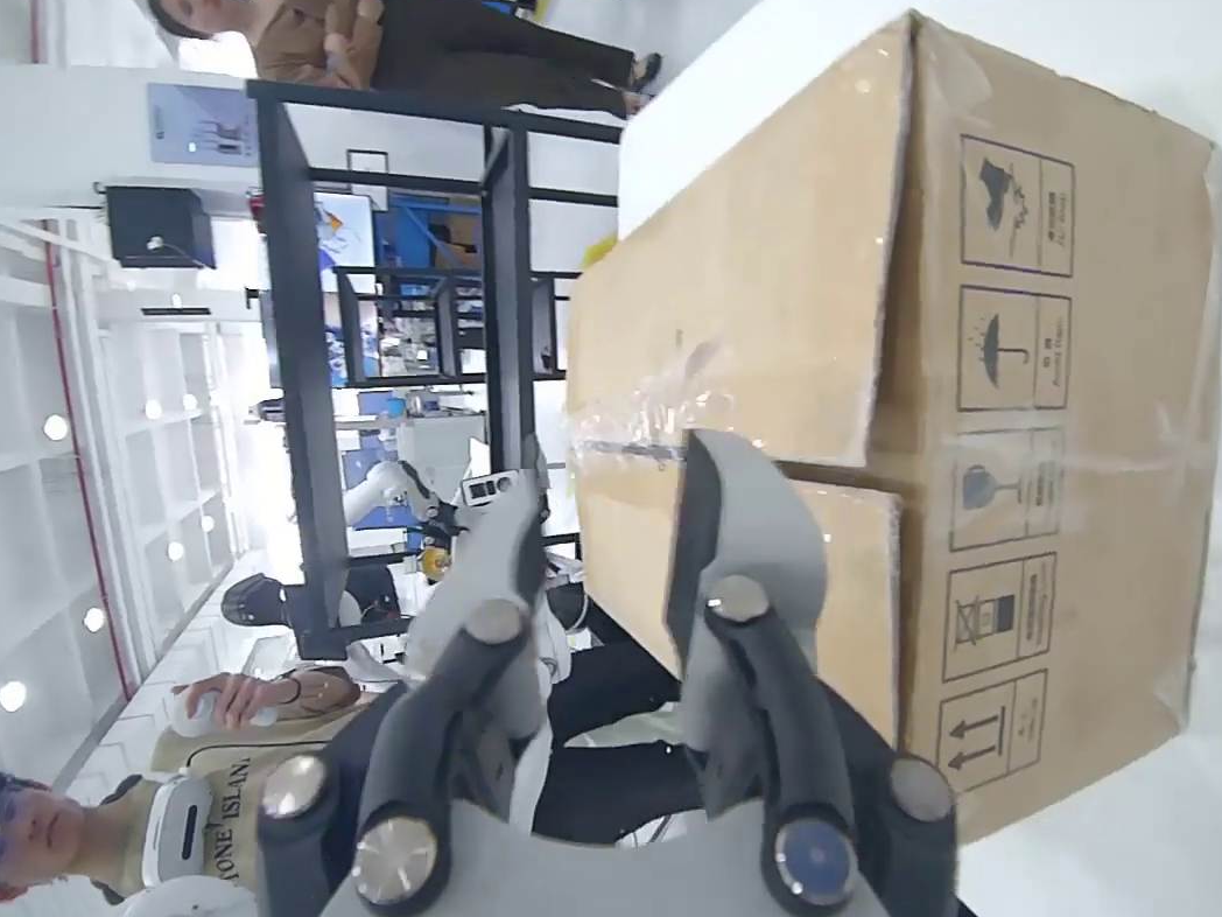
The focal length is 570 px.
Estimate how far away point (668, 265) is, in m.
0.274
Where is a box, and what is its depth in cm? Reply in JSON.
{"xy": [1023, 398], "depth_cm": 16.6}
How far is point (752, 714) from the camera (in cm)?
7.2
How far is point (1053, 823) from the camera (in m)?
0.274
